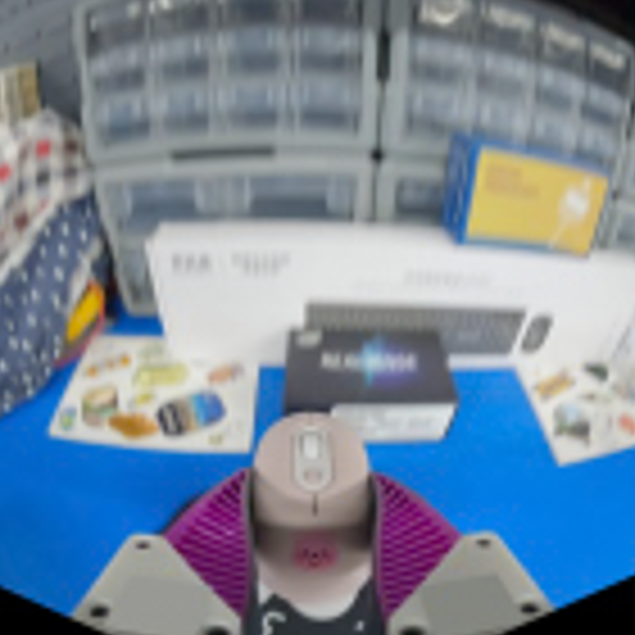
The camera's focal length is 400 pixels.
### What's the as-the-crow-flies distance from the surface at [161, 192] to the surface at [56, 47]?
13.9 inches

### Can you tell how far the surface at [233, 256] is from the camera?
13.1 inches

### For this image, is the camera closer to the surface at [219, 20] or not, when compared with the surface at [161, 192]? Reply YES or NO.
YES

### 7 inches: is the surface at [56, 47] farther than that from the camera? Reply YES or NO.
YES

### ok so the surface at [102, 587] and the surface at [415, 238], which one is further away from the camera in this shot
the surface at [415, 238]

### Q: distance between the surface at [415, 238] and the surface at [102, 587]?
13.2 inches

### Is distance camera to the surface at [20, 469] smaller than 30 inches? Reply YES or NO.
YES

### I'm wondering how far the surface at [20, 469] is from the surface at [219, 20].
17.8 inches

